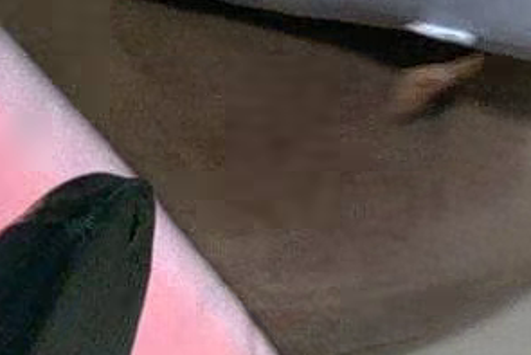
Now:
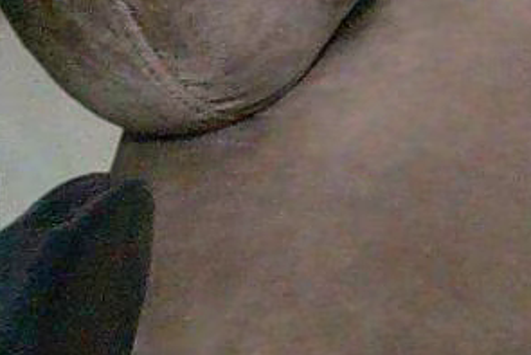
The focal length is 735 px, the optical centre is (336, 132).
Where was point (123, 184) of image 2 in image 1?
on the gripper
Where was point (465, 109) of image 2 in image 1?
out of view
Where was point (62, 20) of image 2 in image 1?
out of view
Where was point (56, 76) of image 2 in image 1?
out of view
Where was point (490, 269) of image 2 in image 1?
out of view
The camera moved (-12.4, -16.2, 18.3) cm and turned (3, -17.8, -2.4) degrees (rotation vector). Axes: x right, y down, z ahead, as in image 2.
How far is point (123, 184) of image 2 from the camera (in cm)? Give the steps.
Match in image 1: it moves with the camera, so can't triangulate
Estimated depth ≈ 9.3 cm
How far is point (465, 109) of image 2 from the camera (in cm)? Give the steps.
Match in image 1: out of view, so can't triangulate
Estimated depth ≈ 41.7 cm
